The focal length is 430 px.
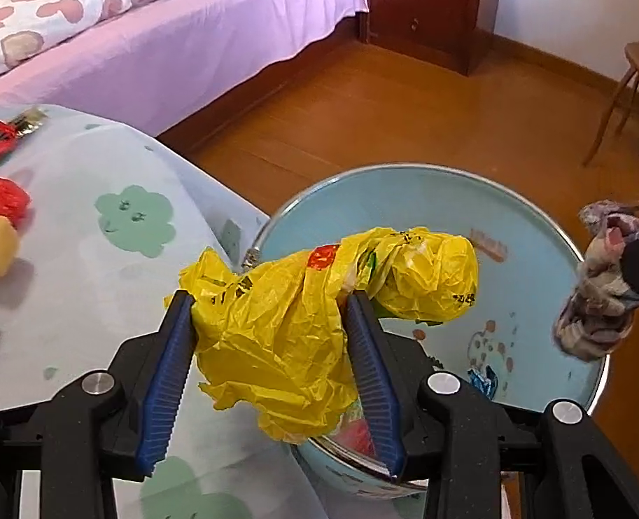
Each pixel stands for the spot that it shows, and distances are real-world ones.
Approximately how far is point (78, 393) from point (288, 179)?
1149 mm

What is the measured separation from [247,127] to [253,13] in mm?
373

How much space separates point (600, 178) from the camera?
123.1cm

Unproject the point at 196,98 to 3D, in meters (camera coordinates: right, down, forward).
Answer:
(-0.352, -0.460, 1.147)

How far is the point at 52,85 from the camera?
750 mm

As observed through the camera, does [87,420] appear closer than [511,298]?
Yes

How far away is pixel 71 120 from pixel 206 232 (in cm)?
18.0

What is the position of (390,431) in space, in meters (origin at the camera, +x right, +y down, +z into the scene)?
(0.014, 0.033, 0.077)

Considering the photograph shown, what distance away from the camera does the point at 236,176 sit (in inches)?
47.04

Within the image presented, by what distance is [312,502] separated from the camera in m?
0.194

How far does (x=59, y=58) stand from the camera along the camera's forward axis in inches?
30.11

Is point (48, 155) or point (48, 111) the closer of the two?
point (48, 155)

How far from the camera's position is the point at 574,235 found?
3.531 feet

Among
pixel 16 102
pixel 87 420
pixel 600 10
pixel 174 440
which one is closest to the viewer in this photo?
pixel 87 420

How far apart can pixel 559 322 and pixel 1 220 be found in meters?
0.284

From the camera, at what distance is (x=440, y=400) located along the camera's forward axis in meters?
0.077

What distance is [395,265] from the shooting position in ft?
0.416

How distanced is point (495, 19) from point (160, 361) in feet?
6.863

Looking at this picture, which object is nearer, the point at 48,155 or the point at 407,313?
the point at 407,313

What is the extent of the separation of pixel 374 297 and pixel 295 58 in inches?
60.23

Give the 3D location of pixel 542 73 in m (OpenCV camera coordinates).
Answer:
(1.081, -0.823, 1.709)

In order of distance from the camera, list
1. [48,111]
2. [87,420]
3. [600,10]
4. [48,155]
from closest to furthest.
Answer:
[87,420]
[48,155]
[48,111]
[600,10]

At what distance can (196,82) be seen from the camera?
1.116 meters
